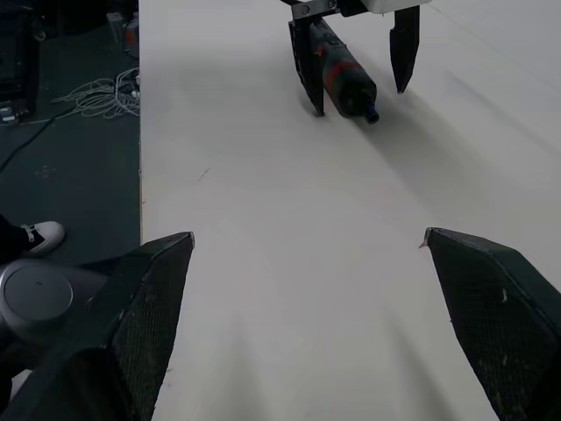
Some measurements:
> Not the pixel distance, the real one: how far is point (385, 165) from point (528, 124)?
139 mm.
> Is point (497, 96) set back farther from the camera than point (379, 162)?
Yes.
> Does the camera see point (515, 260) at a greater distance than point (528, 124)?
No.
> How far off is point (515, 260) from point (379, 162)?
192 mm.
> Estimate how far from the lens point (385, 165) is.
253 mm.
